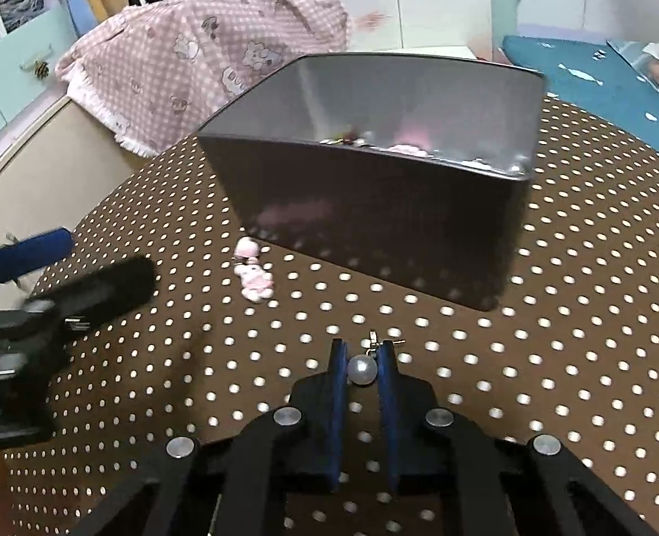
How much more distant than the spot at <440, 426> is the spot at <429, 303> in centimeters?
7.1 centimetres.
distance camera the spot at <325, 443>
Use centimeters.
7.3 centimetres.
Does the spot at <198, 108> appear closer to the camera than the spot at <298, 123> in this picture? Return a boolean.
False
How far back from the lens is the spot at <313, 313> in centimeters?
15.3 centimetres.
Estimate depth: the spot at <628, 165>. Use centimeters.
16.1 centimetres.
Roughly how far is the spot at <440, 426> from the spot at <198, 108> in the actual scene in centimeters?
82.3 centimetres.
